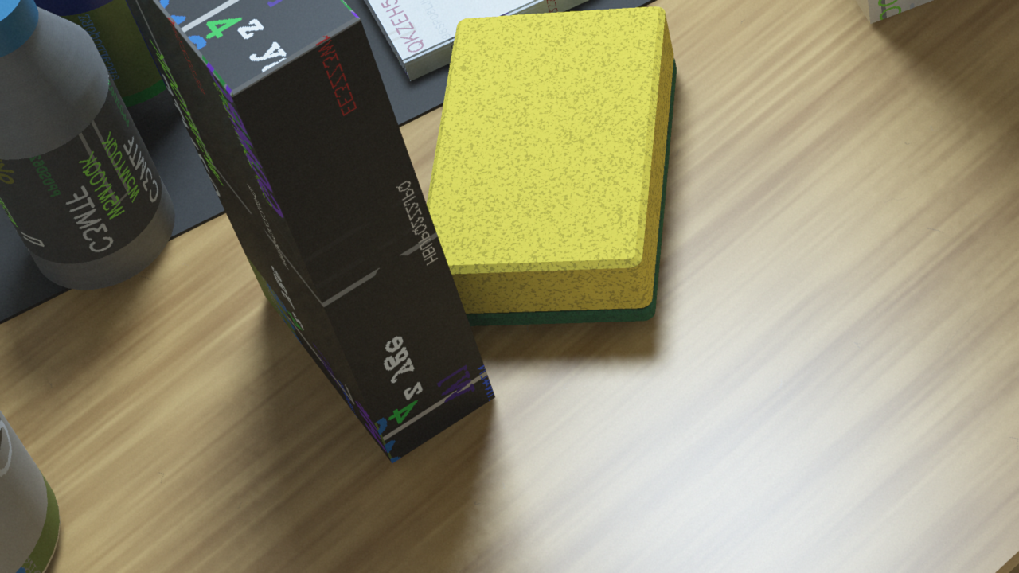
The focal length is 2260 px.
Query: To pick up the sponge located at (556, 165), how wide is it across?
1) 161mm
2) 77mm
3) 337mm
Result: 2
Query: how far away is the box located at (324, 202) from the sponge located at (556, 165)
1) 64mm
2) 130mm
3) 91mm
4) 186mm
Result: 2
Query: Depth estimate for the box located at (324, 202), please.
1) 1729mm
2) 623mm
3) 1230mm
4) 875mm
Result: 2
